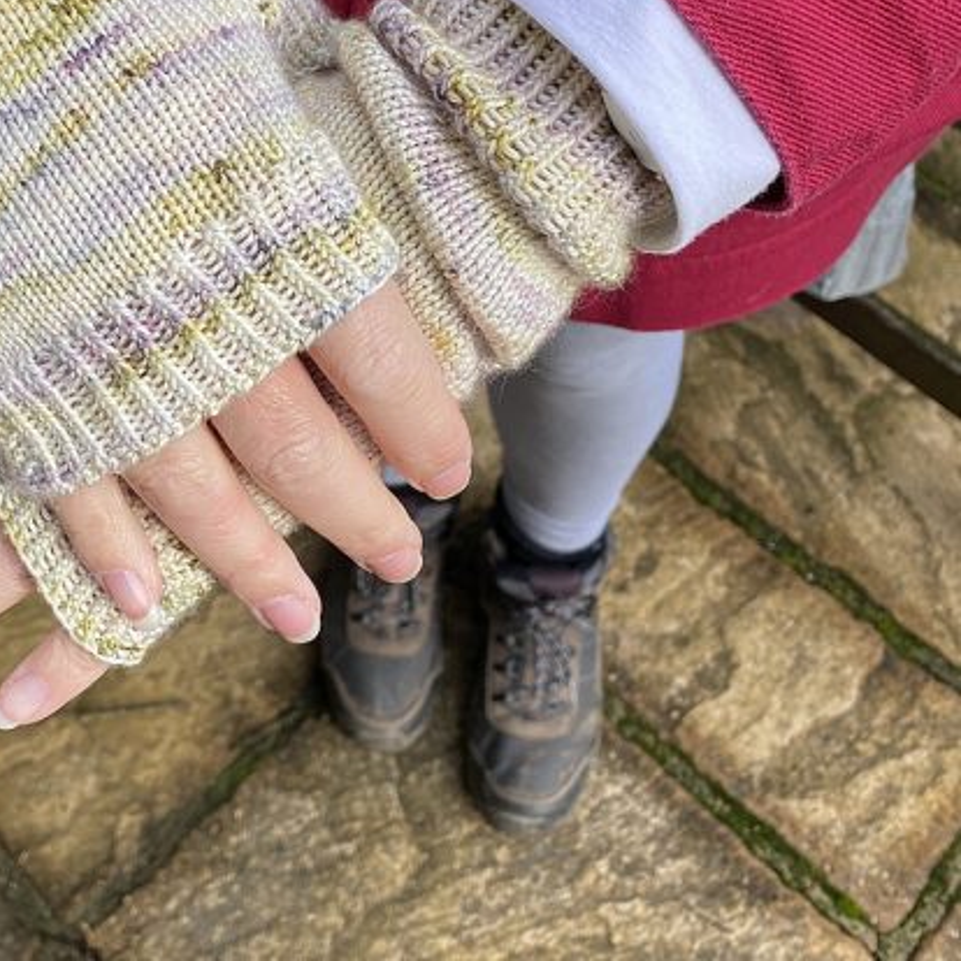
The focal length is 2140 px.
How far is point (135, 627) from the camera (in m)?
0.98
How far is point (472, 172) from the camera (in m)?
0.94
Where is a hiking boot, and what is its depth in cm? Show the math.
Pixel: (537, 683)
Edges: (502, 511), (525, 827)
Span in pixels = sqrt((525 - 502)^2 + (827 - 511)^2) = 317 px
Physical span: about 23.0 cm
Distance from the camera = focal length * physical span / span in pixels = 2140 * 23.0 / 317 = 155.3 cm
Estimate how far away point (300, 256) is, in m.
0.90
